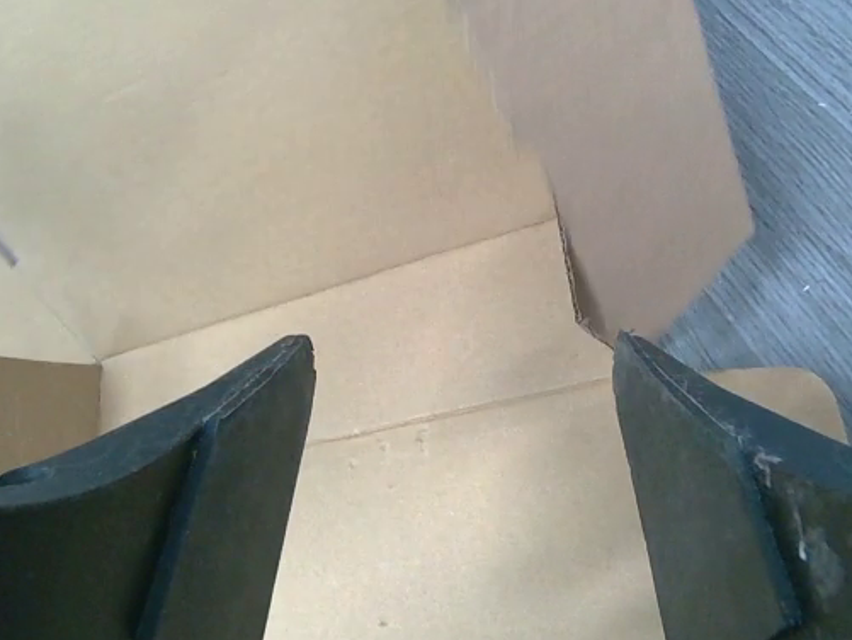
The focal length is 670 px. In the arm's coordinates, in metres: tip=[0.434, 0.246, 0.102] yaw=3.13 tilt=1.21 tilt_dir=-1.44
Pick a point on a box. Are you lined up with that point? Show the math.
Box: pixel (225, 130)
Going straight down, the gripper lands at: (557, 392)
Error right in the picture ≈ -0.106 m
Error up in the picture ≈ 0.094 m
Picture right, in the arm's axes = (cos(yaw), sin(yaw)) = (cos(3.13), sin(3.13)) = (-1.000, 0.012)
Picture up, in the arm's axes = (-sin(yaw), cos(yaw)) = (-0.012, -1.000)
Move = error right * picture right + error up * picture up = -0.106 * (-1.000, 0.012) + 0.094 * (-0.012, -1.000) = (0.105, -0.095) m
Target = tip + move = (0.434, 0.246) + (0.105, -0.095) = (0.539, 0.151) m
Distance to move = sqrt(0.105^2 + (-0.095)^2) = 0.142 m
Lined up (within 0.02 m)? 0.142 >= 0.02, so no
